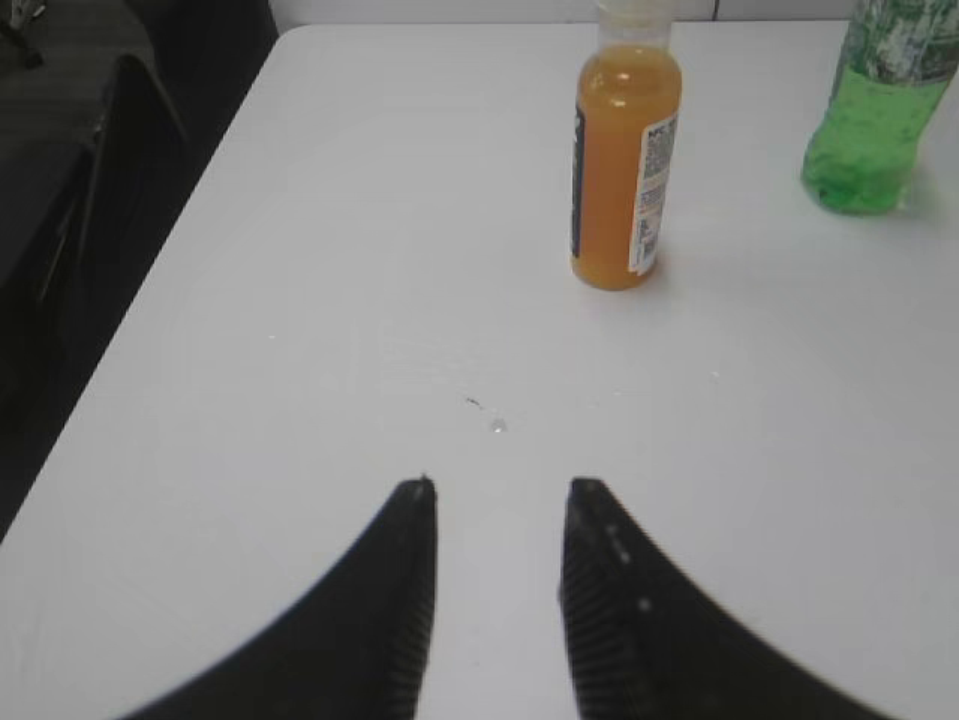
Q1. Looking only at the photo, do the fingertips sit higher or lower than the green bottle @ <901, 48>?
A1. lower

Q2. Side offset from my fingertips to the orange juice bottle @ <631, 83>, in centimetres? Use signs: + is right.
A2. 6.5

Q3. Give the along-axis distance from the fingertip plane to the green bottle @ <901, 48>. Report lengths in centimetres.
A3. 31.3

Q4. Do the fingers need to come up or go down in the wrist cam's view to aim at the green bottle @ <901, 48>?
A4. up

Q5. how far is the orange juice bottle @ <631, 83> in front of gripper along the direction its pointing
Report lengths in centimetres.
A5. 26.2

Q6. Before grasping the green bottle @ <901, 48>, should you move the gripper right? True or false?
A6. true

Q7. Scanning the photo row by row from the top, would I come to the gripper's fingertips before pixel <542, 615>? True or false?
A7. true

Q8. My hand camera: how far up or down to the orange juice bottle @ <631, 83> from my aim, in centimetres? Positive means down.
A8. -6.3

